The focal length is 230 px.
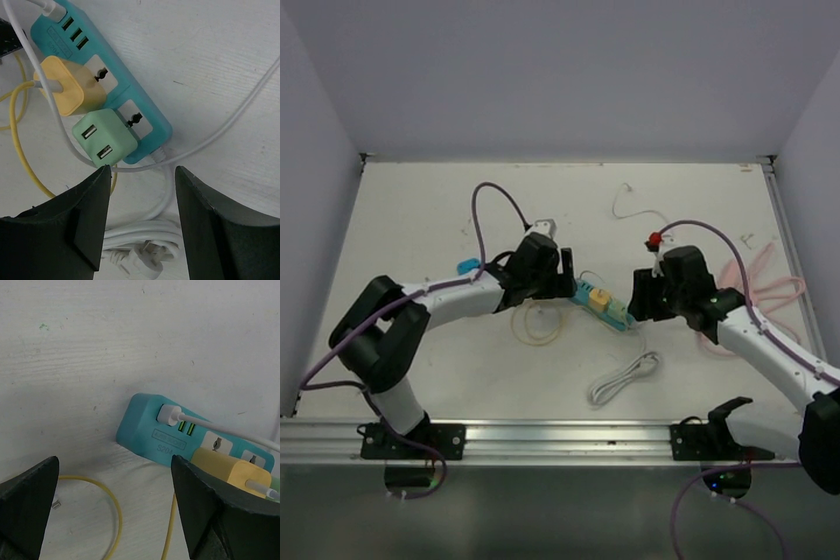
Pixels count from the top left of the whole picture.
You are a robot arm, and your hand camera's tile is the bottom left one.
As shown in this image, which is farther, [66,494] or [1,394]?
[66,494]

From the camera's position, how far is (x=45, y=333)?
159 millimetres

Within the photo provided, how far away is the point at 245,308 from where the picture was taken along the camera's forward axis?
232 millimetres

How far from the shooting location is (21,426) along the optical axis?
0.16m

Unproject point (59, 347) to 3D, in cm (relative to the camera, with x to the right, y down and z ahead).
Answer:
(-5.9, -5.3, 16.4)

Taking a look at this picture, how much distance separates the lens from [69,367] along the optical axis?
16.9cm

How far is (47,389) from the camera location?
0.16 metres

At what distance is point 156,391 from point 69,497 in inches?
4.55

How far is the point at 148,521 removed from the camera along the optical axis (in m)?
0.22

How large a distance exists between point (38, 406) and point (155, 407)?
0.285 ft

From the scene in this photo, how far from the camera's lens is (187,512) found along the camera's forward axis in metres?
0.11

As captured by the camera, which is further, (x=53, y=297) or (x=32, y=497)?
(x=53, y=297)

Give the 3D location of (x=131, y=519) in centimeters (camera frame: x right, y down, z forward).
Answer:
(-0.8, 9.2, 20.8)

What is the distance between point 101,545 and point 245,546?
0.17m

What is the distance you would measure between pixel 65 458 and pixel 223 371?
6.73 inches

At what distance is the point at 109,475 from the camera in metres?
0.19

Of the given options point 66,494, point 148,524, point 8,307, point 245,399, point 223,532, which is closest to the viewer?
point 223,532
